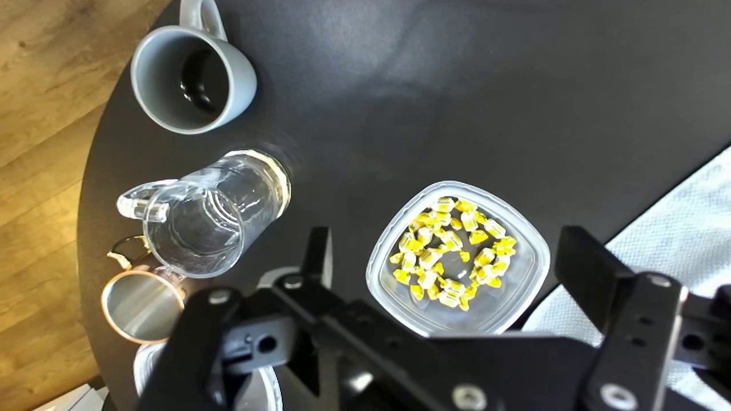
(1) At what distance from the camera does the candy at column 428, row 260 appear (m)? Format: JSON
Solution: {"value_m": 0.486}
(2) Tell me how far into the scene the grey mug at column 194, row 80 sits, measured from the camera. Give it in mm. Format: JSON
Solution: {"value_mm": 426}
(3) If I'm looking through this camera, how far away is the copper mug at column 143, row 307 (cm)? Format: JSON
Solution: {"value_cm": 44.3}
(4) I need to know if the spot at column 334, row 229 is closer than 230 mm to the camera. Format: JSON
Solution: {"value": false}
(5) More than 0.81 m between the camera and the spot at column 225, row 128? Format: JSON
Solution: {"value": false}
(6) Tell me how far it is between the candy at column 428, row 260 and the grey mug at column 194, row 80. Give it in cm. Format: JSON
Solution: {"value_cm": 31.7}
